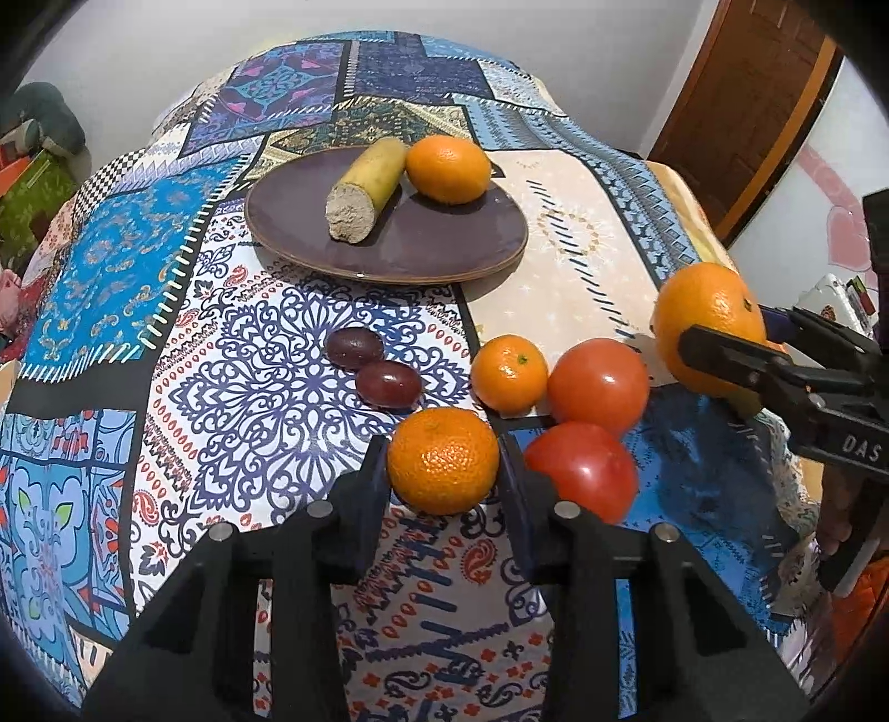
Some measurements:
Query: Would pulling the tomato at (590, 470) toward the orange at (443, 460) mean dragging it to the left in the image?
Result: Yes
Query: Suppose a fan blew on the tomato at (590, 470) from the side that faces away from the centre of the picture. Which way would it get pushed, left or right?
Result: Left
